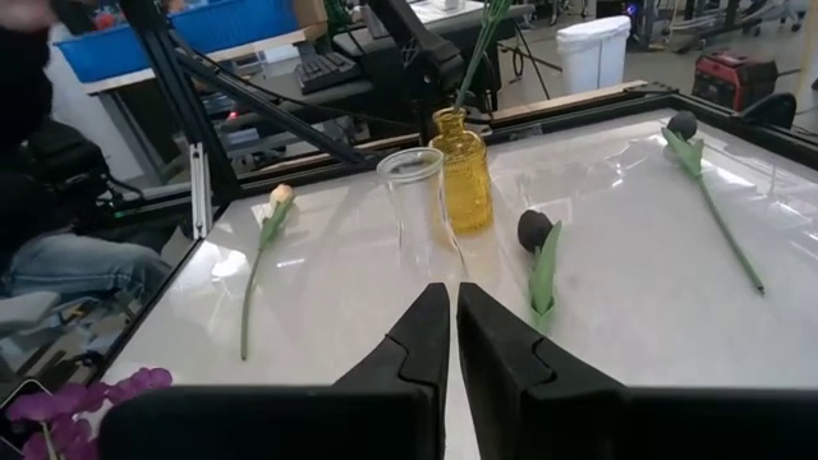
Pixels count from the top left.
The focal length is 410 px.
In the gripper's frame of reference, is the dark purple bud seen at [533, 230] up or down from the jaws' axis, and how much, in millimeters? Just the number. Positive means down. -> 80
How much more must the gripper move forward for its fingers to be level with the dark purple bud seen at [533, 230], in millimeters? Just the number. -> 267
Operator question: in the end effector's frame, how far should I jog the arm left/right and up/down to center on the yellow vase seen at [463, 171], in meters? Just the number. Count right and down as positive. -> [0.040, 0.037]
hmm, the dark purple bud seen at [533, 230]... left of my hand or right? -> right
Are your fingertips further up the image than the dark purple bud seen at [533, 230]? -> no
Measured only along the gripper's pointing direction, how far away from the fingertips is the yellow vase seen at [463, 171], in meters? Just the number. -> 0.326
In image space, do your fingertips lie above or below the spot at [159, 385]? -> above
